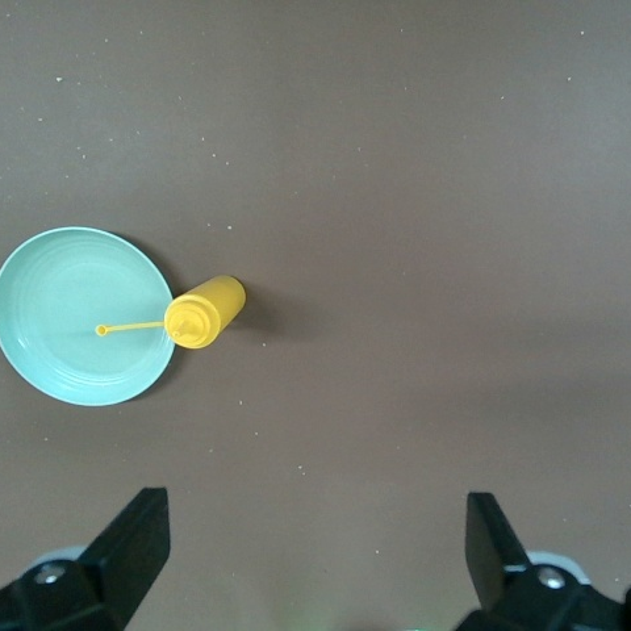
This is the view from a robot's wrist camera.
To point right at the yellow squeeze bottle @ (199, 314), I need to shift 11.6 cm to the left and 3.2 cm up.
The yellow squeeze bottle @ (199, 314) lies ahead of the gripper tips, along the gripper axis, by 26.4 cm.
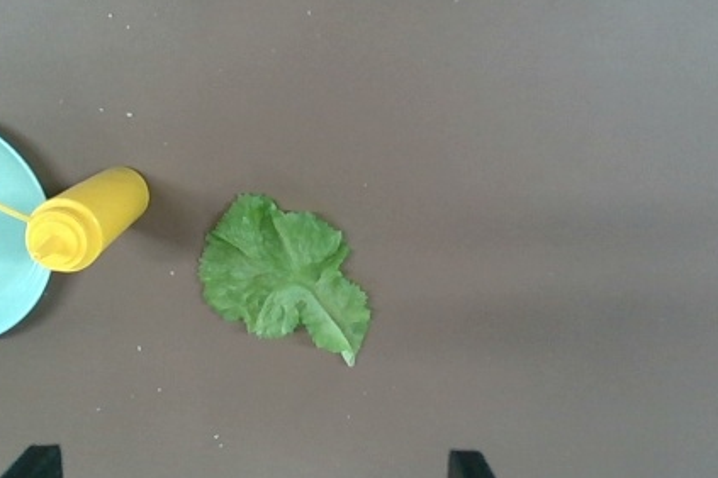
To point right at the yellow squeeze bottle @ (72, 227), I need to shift 12.7 cm to the left and 3.2 cm up.
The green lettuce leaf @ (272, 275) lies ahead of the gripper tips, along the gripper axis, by 38.4 cm.
